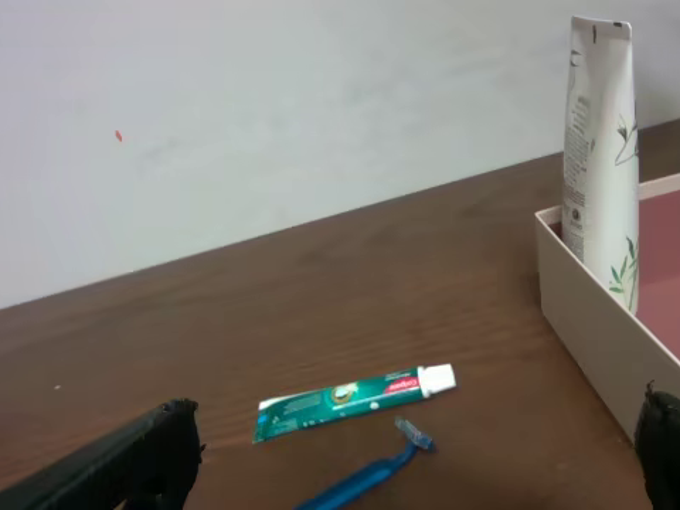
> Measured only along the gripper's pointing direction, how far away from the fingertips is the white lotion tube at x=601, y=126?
17.0 cm
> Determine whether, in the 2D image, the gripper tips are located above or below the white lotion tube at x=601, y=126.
below
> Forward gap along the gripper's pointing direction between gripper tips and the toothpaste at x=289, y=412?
17.0 cm
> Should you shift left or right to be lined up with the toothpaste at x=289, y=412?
left
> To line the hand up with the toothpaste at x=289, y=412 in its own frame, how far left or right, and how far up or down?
left: 8.3 cm / down: 16.9 cm
